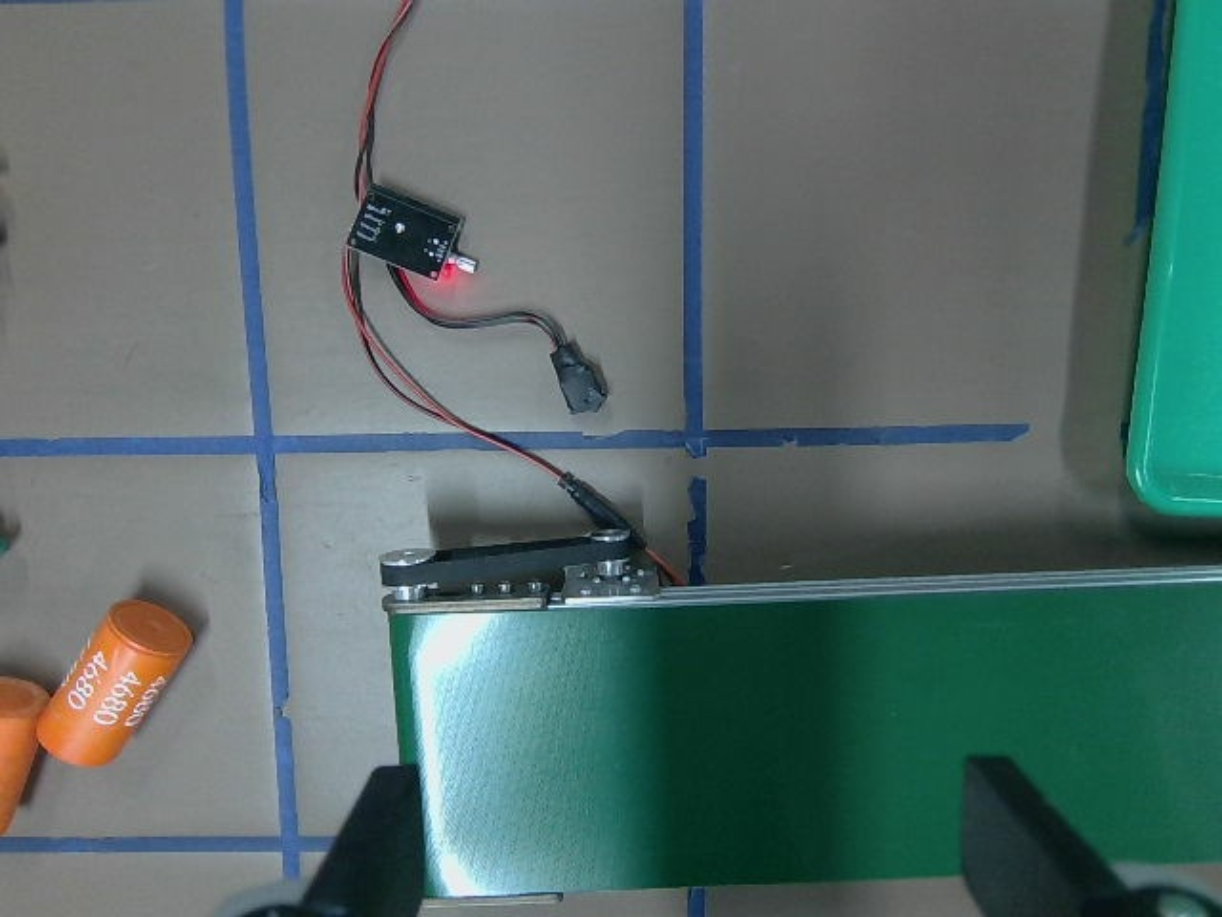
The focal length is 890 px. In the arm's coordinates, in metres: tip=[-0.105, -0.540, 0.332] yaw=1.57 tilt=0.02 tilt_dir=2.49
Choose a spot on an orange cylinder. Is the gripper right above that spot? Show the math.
Orange cylinder: at (134, 654)
Where the gripper would land: (635, 506)
Gap right in the image ≈ -0.266 m
Gap up in the image ≈ -0.066 m
Image right, in the arm's axes = (cos(yaw), sin(yaw)) = (cos(1.57), sin(1.57)) = (0.001, 1.000)
Image up, in the arm's axes = (-sin(yaw), cos(yaw)) = (-1.000, 0.001)
Move = gap right * image right + gap up * image up = -0.266 * (0.001, 1.000) + (-0.066) * (-1.000, 0.001) = (0.066, -0.266) m
New position = tip + move = (-0.105, -0.540) + (0.066, -0.266) = (-0.039, -0.806) m
Distance to move = sqrt(0.066^2 + (-0.266)^2) = 0.274 m
Lined up (within 0.02 m)? 0.274 >= 0.02, so no
